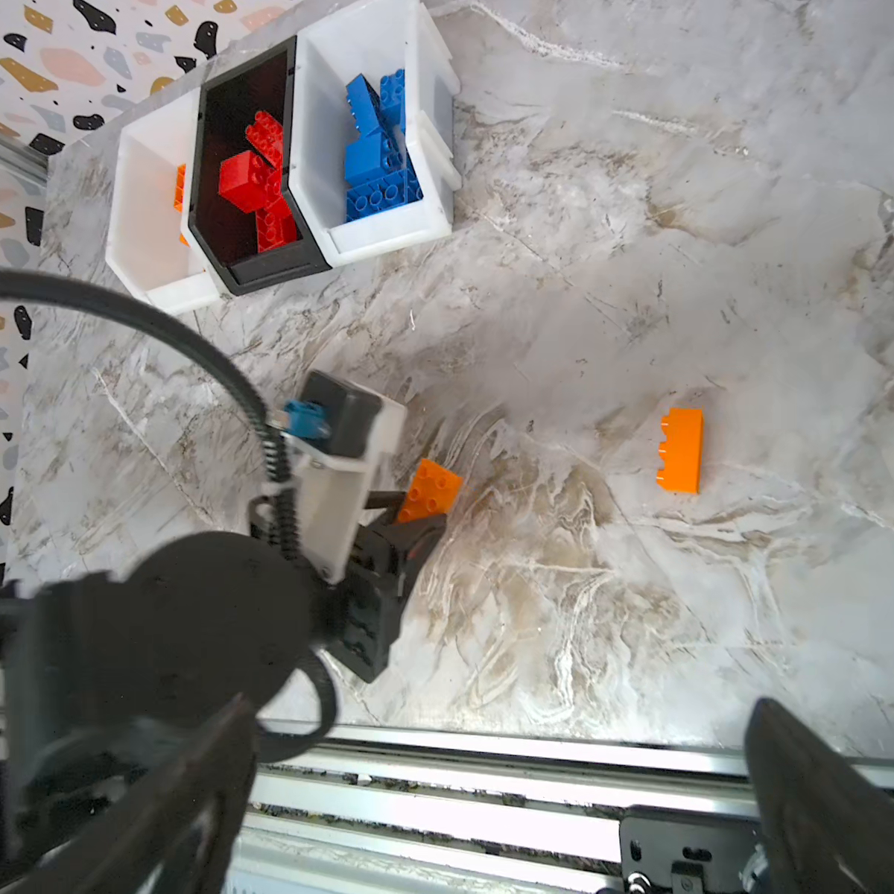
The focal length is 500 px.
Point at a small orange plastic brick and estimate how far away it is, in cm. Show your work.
Position in the image: (682, 426)
Endpoints: (677, 492), (683, 408)
Apparent size = √((683 - 677)² + (492 - 408)²) = 84 px
True size ≈ 4.8 cm
Distance = focal length × true size / apparent size = 500 × 4.8 / 84 = 28.6 cm
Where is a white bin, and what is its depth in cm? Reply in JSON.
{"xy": [374, 39], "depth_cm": 42.6}
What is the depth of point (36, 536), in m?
0.61
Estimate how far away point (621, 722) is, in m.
0.32
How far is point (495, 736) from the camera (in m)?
0.35
